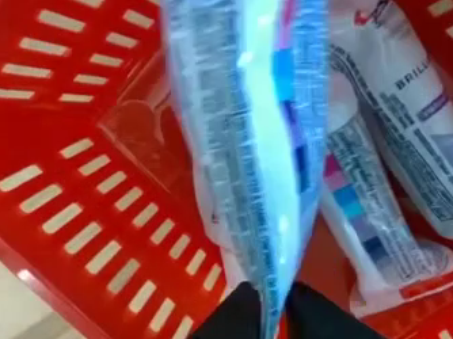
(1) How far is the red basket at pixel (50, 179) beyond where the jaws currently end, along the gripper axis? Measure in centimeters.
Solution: 1.4 centimetres
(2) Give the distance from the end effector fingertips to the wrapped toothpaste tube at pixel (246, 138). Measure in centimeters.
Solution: 4.9 centimetres
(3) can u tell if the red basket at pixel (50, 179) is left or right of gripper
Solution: left
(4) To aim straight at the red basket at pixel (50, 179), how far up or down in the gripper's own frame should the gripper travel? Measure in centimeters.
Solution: up: 2.7 centimetres
